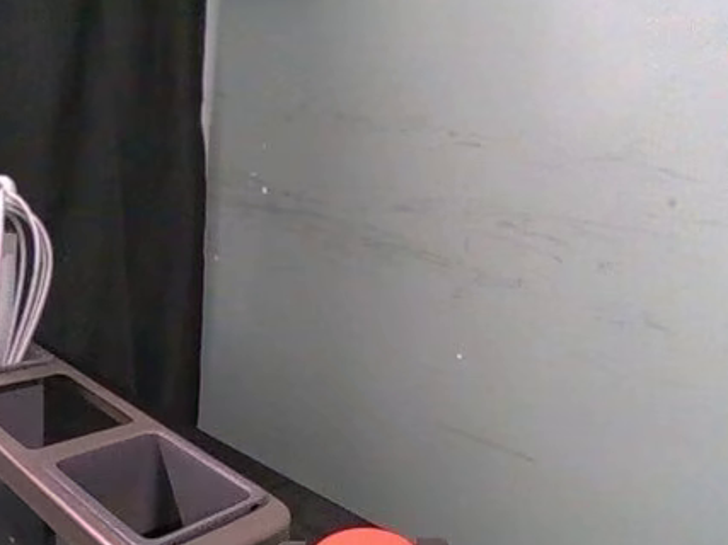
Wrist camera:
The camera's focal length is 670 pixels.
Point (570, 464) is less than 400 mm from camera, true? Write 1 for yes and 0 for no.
0

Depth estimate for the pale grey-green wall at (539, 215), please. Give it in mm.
approximately 715 mm

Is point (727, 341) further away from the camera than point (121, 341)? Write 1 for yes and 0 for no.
0

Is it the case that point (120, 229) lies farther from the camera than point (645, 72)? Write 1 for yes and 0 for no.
1

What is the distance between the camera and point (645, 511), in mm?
approximately 686 mm

